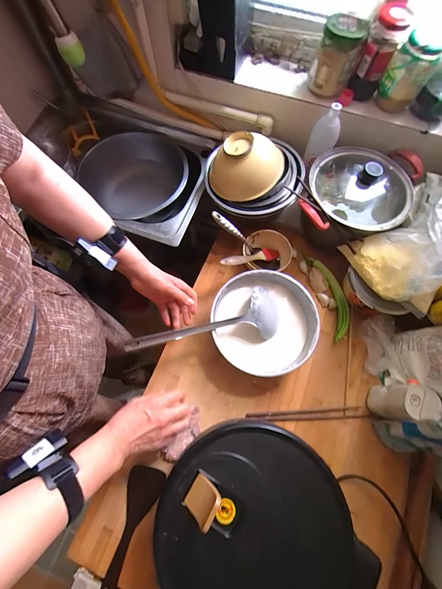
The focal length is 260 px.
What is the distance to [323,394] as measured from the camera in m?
0.564

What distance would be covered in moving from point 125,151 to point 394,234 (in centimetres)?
81.1

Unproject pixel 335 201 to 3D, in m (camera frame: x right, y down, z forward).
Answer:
(0.275, -0.223, 0.624)

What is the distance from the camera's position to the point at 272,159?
0.591 meters

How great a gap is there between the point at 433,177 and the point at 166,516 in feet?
2.715

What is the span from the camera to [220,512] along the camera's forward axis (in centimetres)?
38.2

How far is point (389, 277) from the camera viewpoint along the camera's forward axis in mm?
529

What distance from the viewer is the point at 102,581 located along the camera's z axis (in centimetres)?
43.8

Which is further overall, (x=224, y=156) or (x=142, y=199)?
(x=142, y=199)

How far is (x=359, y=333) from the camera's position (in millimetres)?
588

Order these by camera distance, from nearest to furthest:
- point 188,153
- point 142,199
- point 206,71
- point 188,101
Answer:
point 206,71, point 188,101, point 188,153, point 142,199

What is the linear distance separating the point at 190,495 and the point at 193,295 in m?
0.346

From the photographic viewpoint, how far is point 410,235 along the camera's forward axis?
519 millimetres

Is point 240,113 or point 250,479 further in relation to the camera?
point 240,113

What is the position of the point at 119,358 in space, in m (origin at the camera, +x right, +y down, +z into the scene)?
(-0.400, 0.252, 1.001)

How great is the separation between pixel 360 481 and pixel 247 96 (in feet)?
2.898

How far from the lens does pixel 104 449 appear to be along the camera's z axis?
0.355m

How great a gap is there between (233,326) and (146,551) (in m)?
0.444

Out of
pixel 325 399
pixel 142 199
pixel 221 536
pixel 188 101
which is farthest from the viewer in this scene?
pixel 142 199

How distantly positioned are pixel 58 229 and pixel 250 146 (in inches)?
16.42

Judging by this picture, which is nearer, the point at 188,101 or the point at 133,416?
the point at 133,416

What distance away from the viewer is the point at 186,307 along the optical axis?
0.563 meters

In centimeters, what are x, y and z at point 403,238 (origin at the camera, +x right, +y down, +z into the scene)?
(36.6, -11.2, 52.2)
